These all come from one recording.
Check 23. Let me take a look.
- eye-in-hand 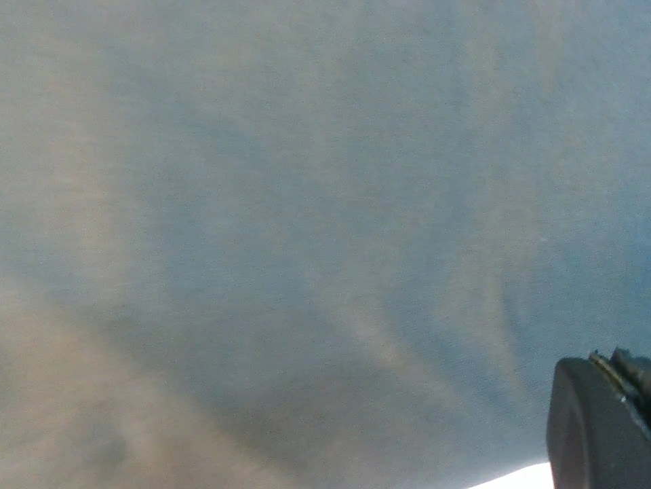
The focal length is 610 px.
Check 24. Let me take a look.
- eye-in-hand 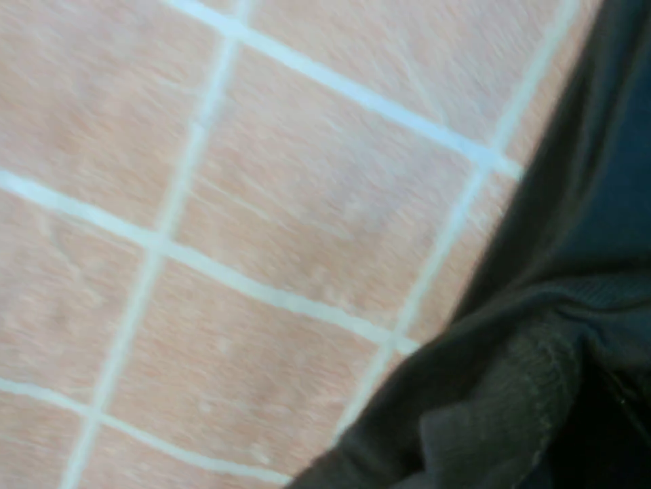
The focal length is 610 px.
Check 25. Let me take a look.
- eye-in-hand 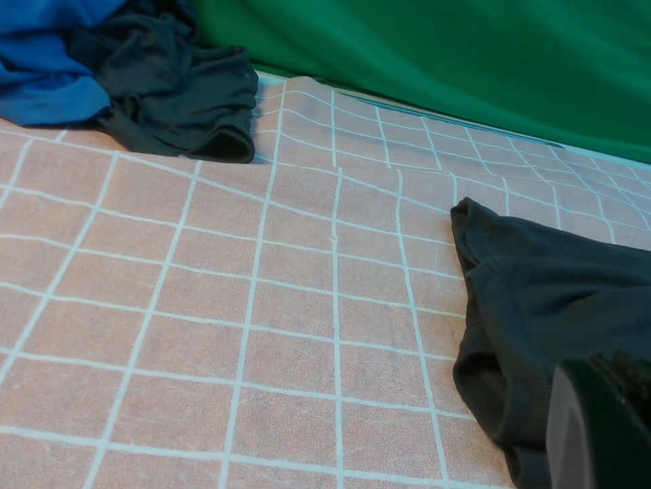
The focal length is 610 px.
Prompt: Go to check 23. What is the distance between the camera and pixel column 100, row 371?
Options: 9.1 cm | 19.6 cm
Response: 19.6 cm

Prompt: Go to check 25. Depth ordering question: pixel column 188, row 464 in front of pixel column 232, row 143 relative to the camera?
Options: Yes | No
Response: Yes

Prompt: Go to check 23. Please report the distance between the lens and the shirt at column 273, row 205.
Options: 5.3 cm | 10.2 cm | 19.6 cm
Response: 19.6 cm

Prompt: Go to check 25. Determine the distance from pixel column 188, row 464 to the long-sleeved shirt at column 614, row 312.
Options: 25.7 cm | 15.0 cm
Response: 25.7 cm

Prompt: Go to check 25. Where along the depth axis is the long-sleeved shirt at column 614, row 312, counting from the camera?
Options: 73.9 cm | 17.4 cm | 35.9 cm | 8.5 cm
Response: 35.9 cm

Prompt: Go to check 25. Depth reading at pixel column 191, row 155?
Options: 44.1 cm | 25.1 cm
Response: 44.1 cm

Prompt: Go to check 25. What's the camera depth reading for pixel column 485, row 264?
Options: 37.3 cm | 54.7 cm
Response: 37.3 cm

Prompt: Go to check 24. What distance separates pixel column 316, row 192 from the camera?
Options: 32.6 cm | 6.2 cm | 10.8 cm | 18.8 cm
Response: 10.8 cm

